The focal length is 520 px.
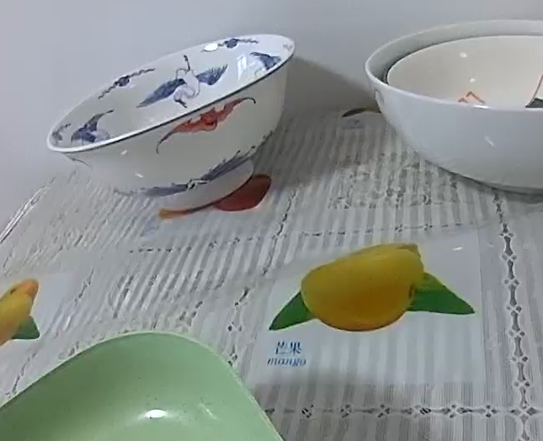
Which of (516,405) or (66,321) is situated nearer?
(516,405)

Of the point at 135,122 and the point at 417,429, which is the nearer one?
the point at 417,429

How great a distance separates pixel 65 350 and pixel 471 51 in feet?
1.11

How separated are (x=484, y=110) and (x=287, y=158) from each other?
0.18 meters

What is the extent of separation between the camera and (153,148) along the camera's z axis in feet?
0.96

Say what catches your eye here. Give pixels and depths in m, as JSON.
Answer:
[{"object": "large white bowl", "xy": [528, 143], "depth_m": 0.224}, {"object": "blue-and-white footed bowl", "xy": [174, 126], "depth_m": 0.283}]

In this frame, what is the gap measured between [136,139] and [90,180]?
0.21 m

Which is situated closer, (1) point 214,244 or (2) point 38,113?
(1) point 214,244

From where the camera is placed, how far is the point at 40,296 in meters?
0.33

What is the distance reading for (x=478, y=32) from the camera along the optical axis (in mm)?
359

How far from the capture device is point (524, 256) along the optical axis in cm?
22.0

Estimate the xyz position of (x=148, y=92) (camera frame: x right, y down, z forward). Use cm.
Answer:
(-10.3, -11.2, 42.5)

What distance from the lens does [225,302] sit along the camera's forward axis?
25.8cm

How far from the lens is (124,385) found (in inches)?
6.86

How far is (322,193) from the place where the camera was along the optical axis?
32.3cm

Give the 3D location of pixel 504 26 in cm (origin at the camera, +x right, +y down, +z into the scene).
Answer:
(16.9, -16.0, 35.4)

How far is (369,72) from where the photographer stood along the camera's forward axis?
0.963 feet

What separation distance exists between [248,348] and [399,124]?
0.485 feet
